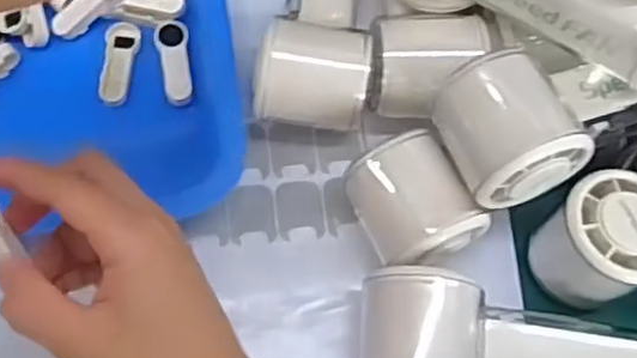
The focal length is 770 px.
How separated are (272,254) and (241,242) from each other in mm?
18

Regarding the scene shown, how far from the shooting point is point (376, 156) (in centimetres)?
39.7

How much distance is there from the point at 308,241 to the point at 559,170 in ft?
0.440

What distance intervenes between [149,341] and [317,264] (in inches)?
5.67

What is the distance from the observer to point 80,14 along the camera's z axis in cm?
43.4

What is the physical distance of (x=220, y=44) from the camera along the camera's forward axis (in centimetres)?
42.8

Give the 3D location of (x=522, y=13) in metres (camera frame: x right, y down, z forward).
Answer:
(0.100, -0.082, 0.389)

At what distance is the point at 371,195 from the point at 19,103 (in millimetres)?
206

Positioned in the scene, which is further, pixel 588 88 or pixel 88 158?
pixel 588 88

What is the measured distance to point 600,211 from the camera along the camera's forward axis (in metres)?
0.382

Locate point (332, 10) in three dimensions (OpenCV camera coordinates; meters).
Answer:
(0.007, -0.095, 0.434)

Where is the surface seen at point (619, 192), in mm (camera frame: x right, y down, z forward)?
(144, 6, 385)

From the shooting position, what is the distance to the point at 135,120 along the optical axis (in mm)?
431

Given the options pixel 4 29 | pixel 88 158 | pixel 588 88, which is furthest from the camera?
pixel 4 29

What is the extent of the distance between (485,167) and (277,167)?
123 millimetres

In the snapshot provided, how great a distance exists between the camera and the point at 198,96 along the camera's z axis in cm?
42.9

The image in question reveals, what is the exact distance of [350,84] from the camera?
15.95 inches

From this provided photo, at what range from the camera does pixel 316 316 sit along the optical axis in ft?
1.332

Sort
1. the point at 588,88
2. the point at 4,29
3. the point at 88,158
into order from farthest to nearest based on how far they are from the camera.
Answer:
the point at 4,29 → the point at 588,88 → the point at 88,158

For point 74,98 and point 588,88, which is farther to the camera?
point 74,98

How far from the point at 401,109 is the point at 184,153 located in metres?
0.120

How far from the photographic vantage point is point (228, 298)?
0.401 meters

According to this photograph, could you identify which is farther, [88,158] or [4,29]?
[4,29]
